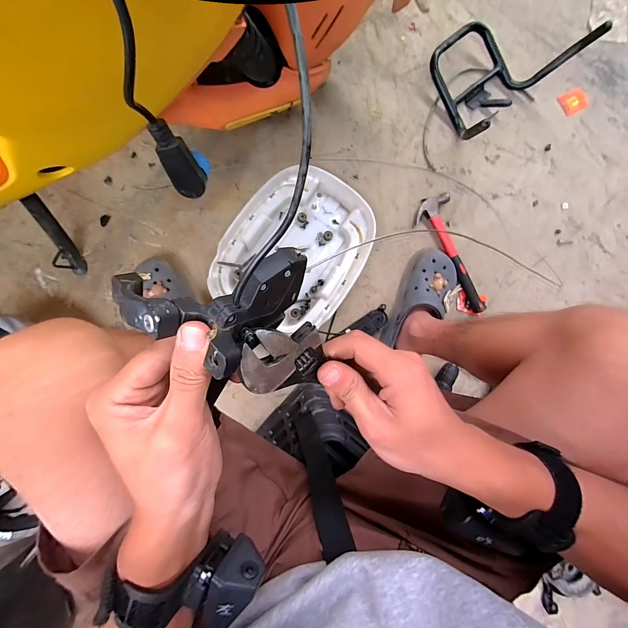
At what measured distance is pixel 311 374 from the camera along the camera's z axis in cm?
21.6

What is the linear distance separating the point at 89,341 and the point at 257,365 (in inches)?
5.65

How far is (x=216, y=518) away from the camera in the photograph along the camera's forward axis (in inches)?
10.95

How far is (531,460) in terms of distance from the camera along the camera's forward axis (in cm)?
23.0

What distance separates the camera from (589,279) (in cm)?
76.3

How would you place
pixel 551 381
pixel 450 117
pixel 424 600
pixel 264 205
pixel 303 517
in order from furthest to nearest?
pixel 450 117, pixel 264 205, pixel 303 517, pixel 551 381, pixel 424 600

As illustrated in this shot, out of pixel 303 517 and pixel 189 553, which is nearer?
pixel 189 553

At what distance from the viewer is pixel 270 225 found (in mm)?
674

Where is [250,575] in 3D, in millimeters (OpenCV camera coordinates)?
(-42, 173, 208)

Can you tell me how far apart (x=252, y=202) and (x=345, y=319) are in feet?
1.04

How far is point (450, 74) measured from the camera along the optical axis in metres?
0.73

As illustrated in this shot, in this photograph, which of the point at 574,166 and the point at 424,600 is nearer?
the point at 424,600

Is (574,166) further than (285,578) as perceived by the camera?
Yes

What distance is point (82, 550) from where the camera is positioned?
0.24 metres

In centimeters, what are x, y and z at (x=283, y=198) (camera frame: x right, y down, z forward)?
(-6.5, -24.6, 66.5)

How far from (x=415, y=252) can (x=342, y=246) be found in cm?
16.9

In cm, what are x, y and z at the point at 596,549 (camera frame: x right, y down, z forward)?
(19.9, 16.6, 22.2)

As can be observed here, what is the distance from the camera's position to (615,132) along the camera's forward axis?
770mm

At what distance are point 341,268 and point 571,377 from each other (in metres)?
0.46

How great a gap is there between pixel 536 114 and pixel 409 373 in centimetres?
89.0

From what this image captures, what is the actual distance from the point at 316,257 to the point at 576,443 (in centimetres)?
51.9

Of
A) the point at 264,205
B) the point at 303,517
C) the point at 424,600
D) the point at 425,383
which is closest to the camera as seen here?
the point at 425,383

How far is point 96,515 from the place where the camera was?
0.23 metres
